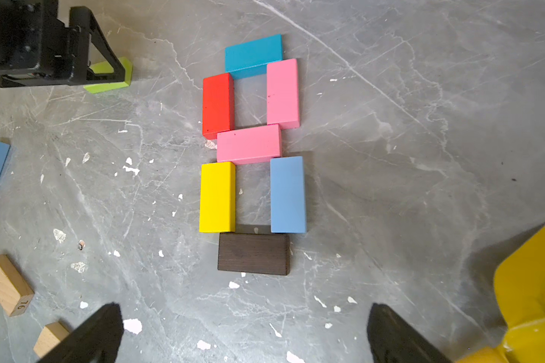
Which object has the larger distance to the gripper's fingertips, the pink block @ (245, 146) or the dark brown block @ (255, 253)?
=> the pink block
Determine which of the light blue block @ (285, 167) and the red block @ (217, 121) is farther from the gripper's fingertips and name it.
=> the red block
